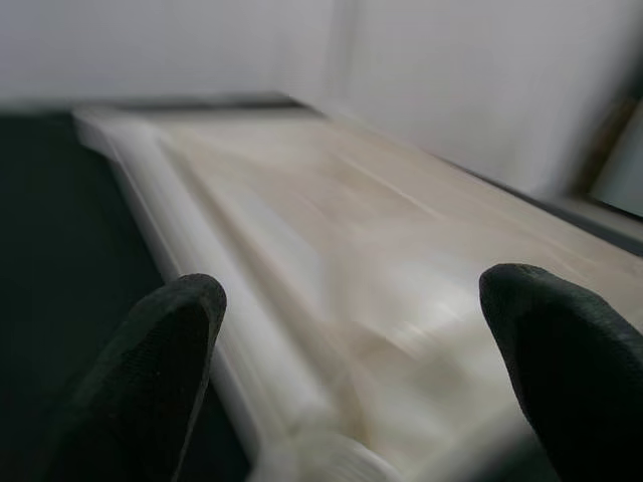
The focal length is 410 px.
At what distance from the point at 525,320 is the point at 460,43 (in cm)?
86.2

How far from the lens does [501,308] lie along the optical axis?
9.2 cm

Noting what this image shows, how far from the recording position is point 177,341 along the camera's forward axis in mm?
74

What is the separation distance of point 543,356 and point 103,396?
0.073 m

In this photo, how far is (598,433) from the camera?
64 millimetres

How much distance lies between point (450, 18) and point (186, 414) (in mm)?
890

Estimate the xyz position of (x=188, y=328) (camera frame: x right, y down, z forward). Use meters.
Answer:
(-0.026, 0.017, 0.078)

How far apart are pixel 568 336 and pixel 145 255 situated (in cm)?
26.2

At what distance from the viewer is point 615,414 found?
0.060m

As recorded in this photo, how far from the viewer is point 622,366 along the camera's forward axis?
0.060m

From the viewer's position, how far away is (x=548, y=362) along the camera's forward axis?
2.90 inches

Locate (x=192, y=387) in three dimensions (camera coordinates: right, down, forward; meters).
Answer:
(-0.026, 0.029, 0.080)

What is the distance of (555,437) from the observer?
74 millimetres

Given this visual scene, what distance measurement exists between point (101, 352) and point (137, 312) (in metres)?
0.010

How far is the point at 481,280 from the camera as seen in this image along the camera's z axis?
10.5 cm

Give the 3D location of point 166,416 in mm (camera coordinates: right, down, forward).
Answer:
(-27, 30, 70)

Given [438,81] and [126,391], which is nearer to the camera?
[126,391]

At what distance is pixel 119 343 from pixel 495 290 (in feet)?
0.258

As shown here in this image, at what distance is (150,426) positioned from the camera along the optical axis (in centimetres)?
6.5
